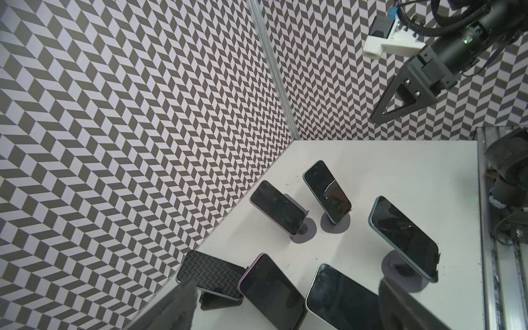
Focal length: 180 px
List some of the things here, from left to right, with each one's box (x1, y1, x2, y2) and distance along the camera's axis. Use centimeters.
1. black smartphone: [176, 250, 246, 300]; 41.8 cm
2. black smartphone: [199, 292, 243, 310]; 47.3 cm
3. black smartphone: [238, 253, 307, 330]; 33.2 cm
4. black smartphone: [250, 180, 306, 236]; 47.7 cm
5. gray phone stand: [284, 194, 317, 244]; 54.1 cm
6. black smartphone: [303, 160, 351, 224]; 46.5 cm
7. black smartphone: [306, 264, 383, 330]; 28.0 cm
8. gray phone stand: [320, 212, 351, 234]; 53.3 cm
9. black smartphone: [369, 196, 439, 282]; 33.5 cm
10. gray phone stand: [381, 250, 429, 293]; 39.5 cm

